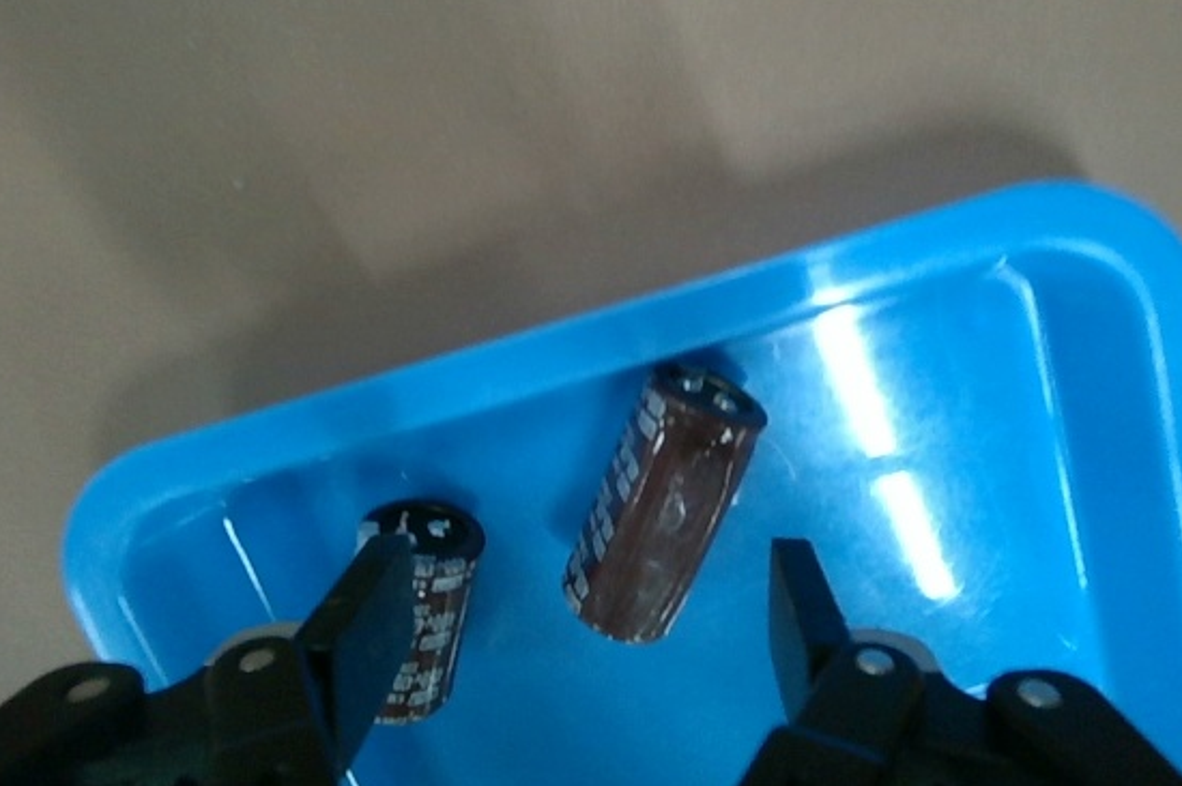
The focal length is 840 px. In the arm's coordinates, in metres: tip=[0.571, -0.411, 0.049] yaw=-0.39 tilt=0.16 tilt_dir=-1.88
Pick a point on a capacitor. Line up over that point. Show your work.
Capacitor: pixel (669, 484)
Where the gripper would land: (594, 521)
Gap right in the image: about 0.017 m
Gap up in the image: about 0.014 m
Image right, in the arm's axes = (cos(yaw), sin(yaw)) = (cos(-0.39), sin(-0.39)) = (0.925, -0.380)
Image up, in the arm's axes = (-sin(yaw), cos(yaw)) = (0.380, 0.925)
Move = gap right * image right + gap up * image up = 0.017 * (0.925, -0.380) + 0.014 * (0.380, 0.925) = (0.021, 0.006) m
Target = tip + move = (0.571, -0.411) + (0.021, 0.006) = (0.592, -0.405) m
Distance to move = sqrt(0.021^2 + 0.006^2) = 0.022 m
Already lined up (within 0.02 m)? 0.022 >= 0.02, so no
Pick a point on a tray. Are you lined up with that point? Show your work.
Tray: pixel (981, 374)
Where the gripper would land: (594, 521)
Gap right in the image: about 0.096 m
Gap up in the image: about 0.027 m
Image right, in the arm's axes = (cos(yaw), sin(yaw)) = (cos(-0.39), sin(-0.39)) = (0.925, -0.380)
Image up, in the arm's axes = (-sin(yaw), cos(yaw)) = (0.380, 0.925)
Move = gap right * image right + gap up * image up = 0.096 * (0.925, -0.380) + 0.027 * (0.380, 0.925) = (0.099, -0.012) m
Target = tip + move = (0.571, -0.411) + (0.099, -0.012) = (0.670, -0.423) m
Distance to move = sqrt(0.099^2 + (-0.012)^2) = 0.100 m
Lined up (within 0.02 m)? 0.100 >= 0.02, so no
